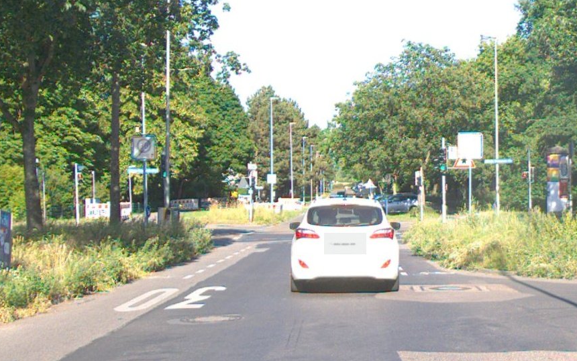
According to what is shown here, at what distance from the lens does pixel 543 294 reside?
16.6 metres

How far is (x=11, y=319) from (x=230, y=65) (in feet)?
73.9

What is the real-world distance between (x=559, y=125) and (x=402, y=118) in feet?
36.1

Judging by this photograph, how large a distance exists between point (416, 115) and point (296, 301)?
5604cm

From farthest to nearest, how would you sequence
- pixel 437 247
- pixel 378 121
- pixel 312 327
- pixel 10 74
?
pixel 378 121, pixel 10 74, pixel 437 247, pixel 312 327

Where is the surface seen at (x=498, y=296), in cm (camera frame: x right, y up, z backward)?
(320, -169, -1625)

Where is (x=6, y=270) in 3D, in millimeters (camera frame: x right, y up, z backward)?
(-3748, -1144, -14865)

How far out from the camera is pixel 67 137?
81.7 metres

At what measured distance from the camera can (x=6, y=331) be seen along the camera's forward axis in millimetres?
13571

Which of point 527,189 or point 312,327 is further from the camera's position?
point 527,189

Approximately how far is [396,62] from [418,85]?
5.18 metres

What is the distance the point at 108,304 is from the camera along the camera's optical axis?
16.9m

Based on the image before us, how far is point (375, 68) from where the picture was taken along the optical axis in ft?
252

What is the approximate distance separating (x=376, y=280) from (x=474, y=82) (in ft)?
194

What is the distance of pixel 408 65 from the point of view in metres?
75.3

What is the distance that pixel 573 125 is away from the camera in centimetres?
7264

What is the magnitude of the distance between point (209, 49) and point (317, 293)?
2143 centimetres

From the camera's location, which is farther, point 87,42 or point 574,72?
point 574,72

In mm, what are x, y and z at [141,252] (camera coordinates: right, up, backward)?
(-3311, -1562, -24976)

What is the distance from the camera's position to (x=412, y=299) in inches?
641

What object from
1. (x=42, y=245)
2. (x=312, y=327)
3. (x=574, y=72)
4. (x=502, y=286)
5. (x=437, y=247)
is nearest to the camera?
(x=312, y=327)

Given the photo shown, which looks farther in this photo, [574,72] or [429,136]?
[429,136]

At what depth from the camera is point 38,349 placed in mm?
11604
